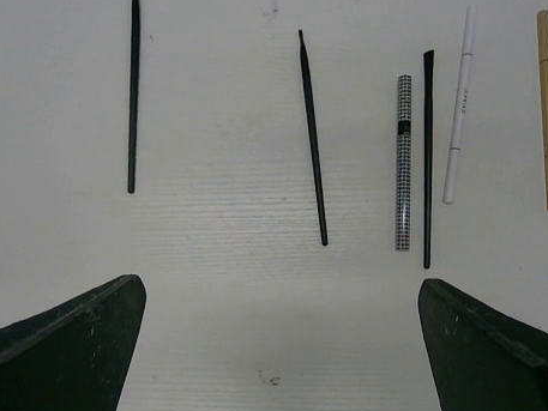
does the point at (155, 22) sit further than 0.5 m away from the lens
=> no
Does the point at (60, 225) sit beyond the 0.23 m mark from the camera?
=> yes
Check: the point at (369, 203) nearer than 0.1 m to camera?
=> no
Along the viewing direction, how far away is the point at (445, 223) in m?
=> Relative to the camera, the point at (445, 223) sits at a depth of 0.334 m.
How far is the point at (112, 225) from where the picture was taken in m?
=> The point at (112, 225) has a depth from the camera of 0.342 m.
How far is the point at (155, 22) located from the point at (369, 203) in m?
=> The distance separating the point at (155, 22) and the point at (369, 203) is roughly 0.209 m.
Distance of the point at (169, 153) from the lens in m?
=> Measured from the camera, the point at (169, 153) is 0.348 m away.
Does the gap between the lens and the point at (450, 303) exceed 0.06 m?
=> yes
